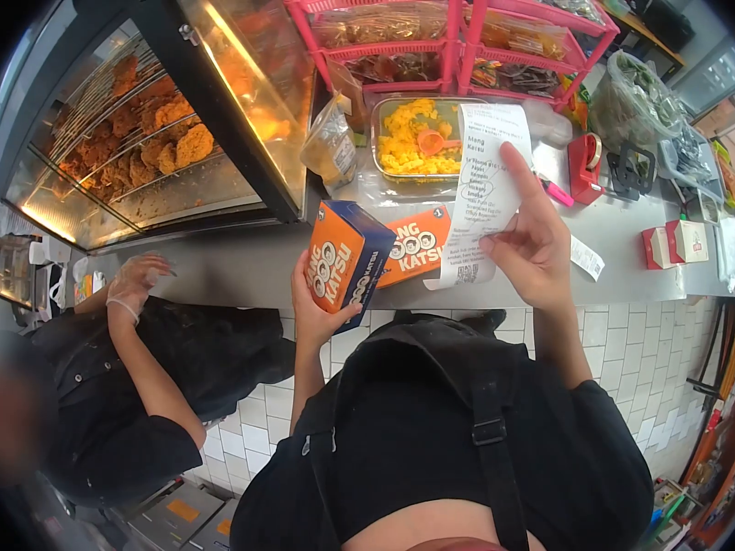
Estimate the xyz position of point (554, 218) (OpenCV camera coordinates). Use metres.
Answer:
(0.134, -0.042, 0.169)

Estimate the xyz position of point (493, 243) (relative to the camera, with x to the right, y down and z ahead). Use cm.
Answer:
(10.1, -2.6, 21.2)

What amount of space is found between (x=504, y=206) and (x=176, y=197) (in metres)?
0.644

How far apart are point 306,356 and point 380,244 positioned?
19.6 cm

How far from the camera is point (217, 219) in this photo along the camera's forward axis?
19.96 inches

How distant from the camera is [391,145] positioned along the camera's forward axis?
56.3 cm

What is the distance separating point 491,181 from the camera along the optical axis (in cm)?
18.3

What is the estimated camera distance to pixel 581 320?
1.167 m

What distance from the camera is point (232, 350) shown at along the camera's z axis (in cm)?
62.6

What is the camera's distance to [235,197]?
1.638ft

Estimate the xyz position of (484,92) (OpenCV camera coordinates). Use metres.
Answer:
(0.263, -0.423, 0.511)

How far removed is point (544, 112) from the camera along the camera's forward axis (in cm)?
47.7

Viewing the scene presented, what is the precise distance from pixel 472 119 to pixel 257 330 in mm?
801

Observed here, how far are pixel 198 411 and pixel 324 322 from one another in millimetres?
442

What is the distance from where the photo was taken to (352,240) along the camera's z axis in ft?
1.167

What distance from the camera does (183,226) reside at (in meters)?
0.516
